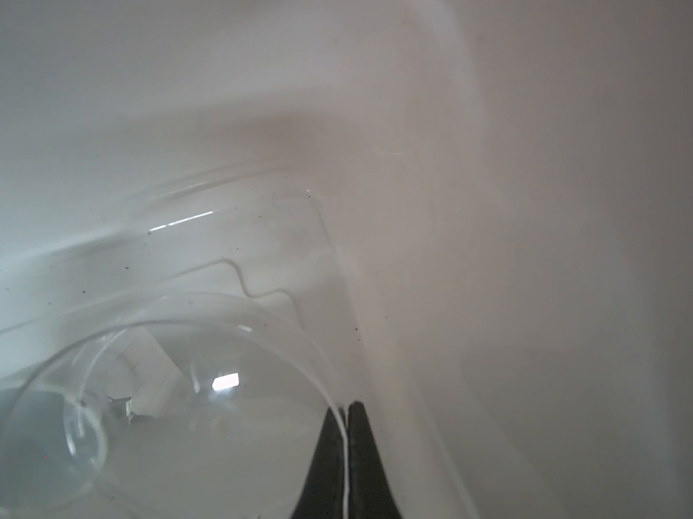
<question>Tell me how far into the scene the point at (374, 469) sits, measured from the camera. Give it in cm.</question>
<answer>6.7</answer>
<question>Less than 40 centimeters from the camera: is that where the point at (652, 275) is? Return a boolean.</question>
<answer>true</answer>
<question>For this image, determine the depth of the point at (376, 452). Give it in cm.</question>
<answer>7.3</answer>
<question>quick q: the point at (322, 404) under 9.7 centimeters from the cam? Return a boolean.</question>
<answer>false</answer>
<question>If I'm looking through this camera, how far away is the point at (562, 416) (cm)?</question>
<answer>16.7</answer>
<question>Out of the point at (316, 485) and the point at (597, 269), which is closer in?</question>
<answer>point at (316, 485)</answer>
